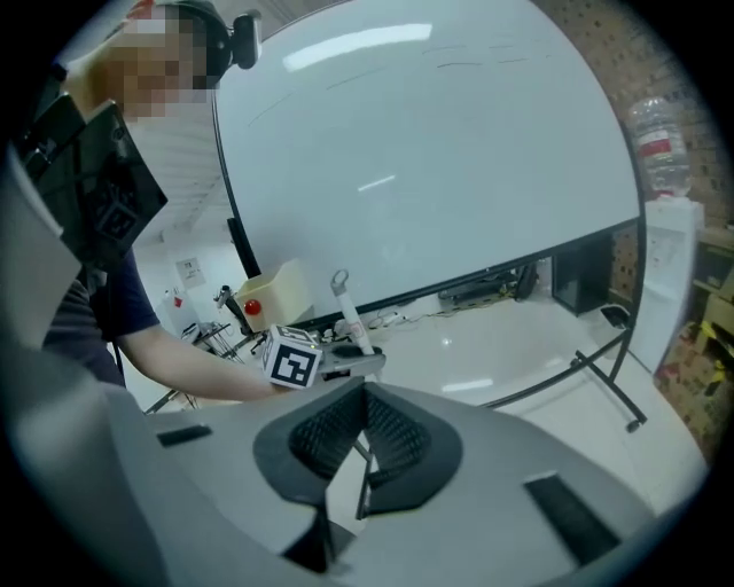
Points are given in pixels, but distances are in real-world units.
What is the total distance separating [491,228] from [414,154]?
19.0 cm

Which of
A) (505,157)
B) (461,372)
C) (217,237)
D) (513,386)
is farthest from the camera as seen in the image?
(217,237)

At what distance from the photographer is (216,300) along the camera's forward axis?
254.9 centimetres

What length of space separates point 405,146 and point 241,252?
41.2cm

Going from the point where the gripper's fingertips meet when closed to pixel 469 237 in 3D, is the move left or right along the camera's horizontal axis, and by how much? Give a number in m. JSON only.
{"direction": "right", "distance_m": 0.194}

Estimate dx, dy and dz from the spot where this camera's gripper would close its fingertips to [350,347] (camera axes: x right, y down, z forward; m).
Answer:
(-0.023, 0.056, 0.218)

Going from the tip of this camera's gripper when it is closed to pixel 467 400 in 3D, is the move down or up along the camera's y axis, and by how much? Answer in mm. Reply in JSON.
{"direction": "down", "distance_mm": 557}

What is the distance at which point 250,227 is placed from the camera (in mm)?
343

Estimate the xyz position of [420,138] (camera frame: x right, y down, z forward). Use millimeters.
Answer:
(95, -267, 237)

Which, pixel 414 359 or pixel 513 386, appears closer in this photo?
pixel 513 386

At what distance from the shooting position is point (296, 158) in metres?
0.281

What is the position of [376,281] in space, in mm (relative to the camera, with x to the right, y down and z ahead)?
(21, -19, 336)

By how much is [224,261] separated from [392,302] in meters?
3.337

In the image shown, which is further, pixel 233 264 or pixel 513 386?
pixel 233 264

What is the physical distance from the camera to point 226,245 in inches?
95.22

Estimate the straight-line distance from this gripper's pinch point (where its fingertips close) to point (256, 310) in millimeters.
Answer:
263

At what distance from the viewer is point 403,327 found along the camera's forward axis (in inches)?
70.08

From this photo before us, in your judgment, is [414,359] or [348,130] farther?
[414,359]

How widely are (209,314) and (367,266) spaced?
3.994 m

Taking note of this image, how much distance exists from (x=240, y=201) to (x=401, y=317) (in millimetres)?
1882

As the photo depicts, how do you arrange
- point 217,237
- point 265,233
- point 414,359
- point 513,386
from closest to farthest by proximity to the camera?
point 265,233
point 513,386
point 414,359
point 217,237

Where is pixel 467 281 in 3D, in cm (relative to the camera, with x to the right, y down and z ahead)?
(19.4, -1.9, 30.4)

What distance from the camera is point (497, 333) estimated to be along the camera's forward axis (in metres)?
1.153

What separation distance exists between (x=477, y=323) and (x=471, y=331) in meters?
0.123

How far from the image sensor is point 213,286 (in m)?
2.629

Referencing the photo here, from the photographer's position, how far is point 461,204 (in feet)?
0.864

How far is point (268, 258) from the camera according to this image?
0.359 meters
